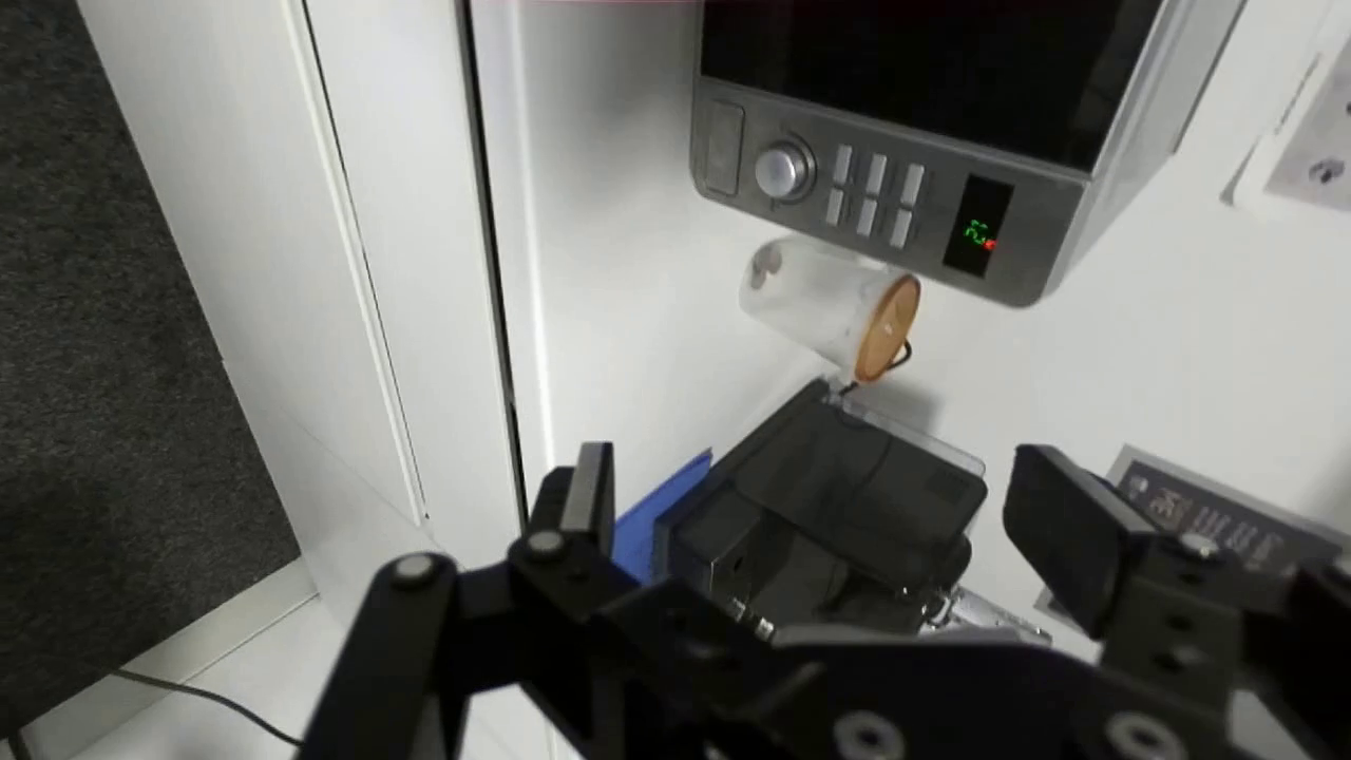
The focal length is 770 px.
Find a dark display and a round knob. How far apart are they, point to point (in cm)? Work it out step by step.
Dark display: at (992, 72), depth ≈ 36.9 cm
Round knob: at (781, 165), depth ≈ 46.8 cm
Difference in the image plane ≈ 8.9 cm
Depth difference = 46.8 - 36.9 = 9.9 cm
Straight-line distance = sqrt(difference in the image plane^2 + depth difference^2) = sqrt(8.9^2 + 9.9^2) = 13.3 cm
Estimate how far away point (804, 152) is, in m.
0.458
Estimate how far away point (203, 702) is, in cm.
151.0
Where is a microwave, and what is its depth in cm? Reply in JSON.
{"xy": [945, 133], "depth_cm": 39.7}
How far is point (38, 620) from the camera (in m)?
1.167
